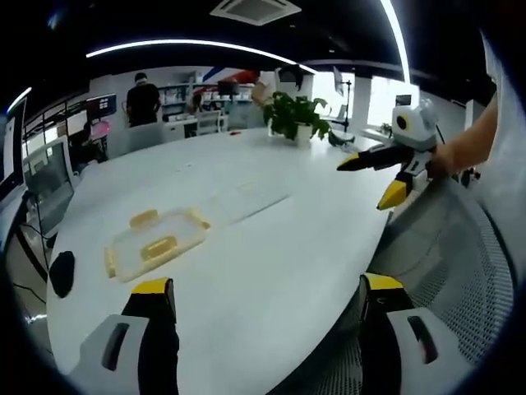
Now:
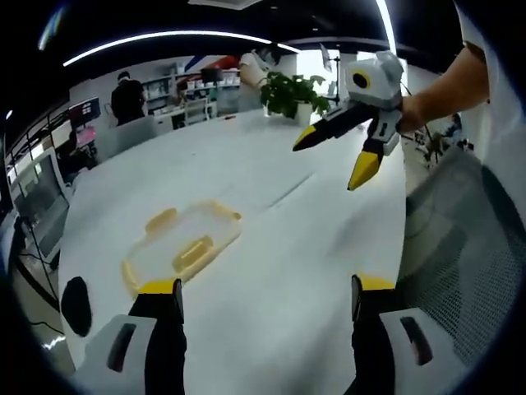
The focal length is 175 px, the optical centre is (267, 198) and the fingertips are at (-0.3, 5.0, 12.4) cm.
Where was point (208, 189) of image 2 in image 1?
[191, 198]
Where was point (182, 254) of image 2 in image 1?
[148, 247]
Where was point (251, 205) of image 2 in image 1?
[224, 217]
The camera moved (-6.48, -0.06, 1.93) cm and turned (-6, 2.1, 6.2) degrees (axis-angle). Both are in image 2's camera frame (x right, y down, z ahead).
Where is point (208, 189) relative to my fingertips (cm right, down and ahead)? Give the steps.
Same point in image 1: (191, 198)
Lens distortion: too large to triangulate
Estimated depth ≈ 35.0 cm
Right of the camera ≈ -12.3 cm
Down from the camera ≈ -1.8 cm
From the fingertips = (right, down, depth) − fingertips = (-12.3, -1.8, 35.0) − (-0.3, 5.0, 12.4) = (-12.0, -6.8, 22.6) cm
Between the fingers? no
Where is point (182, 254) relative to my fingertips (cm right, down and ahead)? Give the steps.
Same point in image 1: (148, 247)
Lens distortion: too large to triangulate
Estimated depth ≈ 17.5 cm
Right of the camera ≈ -9.7 cm
Down from the camera ≈ 6.5 cm
From the fingertips = (right, down, depth) − fingertips = (-9.7, 6.5, 17.5) − (-0.3, 5.0, 12.4) = (-9.4, 1.5, 5.1) cm
Between the fingers? no
